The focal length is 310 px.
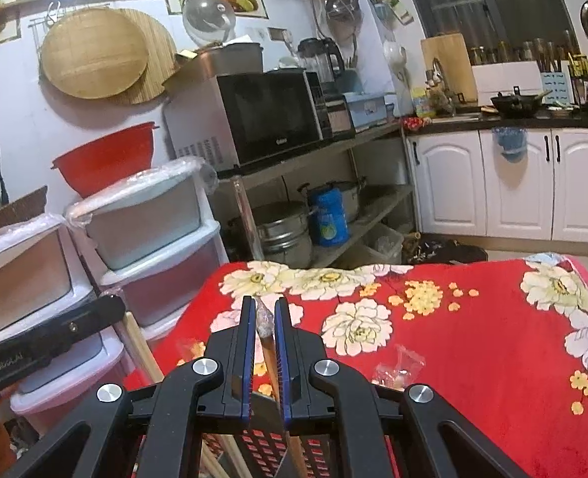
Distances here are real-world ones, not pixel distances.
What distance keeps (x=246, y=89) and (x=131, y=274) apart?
56.7 cm

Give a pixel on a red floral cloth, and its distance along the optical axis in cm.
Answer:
(492, 353), 30.5 cm

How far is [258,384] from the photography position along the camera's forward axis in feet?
1.240

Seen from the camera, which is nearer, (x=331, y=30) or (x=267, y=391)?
(x=267, y=391)

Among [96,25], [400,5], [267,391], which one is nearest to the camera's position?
[267,391]

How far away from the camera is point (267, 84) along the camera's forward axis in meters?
0.827

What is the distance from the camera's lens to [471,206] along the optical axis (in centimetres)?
146.3

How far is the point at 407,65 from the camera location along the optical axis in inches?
69.44

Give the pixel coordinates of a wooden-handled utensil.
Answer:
[267,353]

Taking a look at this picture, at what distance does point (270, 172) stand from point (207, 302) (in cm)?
40.8

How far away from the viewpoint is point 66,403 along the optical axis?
46.5cm

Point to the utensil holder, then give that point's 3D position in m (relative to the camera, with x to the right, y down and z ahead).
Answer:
(317, 458), at (0.022, 0.167, 0.191)

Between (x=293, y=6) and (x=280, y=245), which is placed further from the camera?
(x=293, y=6)

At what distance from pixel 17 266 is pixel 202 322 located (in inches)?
15.71

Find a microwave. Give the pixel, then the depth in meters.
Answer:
(267,118), 0.836 meters

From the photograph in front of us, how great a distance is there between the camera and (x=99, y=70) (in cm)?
70.3

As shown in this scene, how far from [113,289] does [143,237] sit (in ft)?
0.441

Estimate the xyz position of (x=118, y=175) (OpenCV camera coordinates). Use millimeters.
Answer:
(-394, -144, 603)

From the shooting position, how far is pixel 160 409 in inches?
2.31

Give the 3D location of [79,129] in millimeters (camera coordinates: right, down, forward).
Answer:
(-648, -335, 728)

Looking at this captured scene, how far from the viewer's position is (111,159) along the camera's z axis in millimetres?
574
